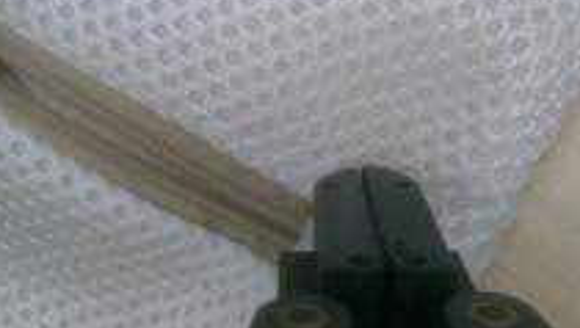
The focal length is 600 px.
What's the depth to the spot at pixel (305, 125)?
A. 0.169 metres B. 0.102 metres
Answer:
B
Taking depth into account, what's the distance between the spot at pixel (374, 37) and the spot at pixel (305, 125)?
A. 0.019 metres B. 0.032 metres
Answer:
A
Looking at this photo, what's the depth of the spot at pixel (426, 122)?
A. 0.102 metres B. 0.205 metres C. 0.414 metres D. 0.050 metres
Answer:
A
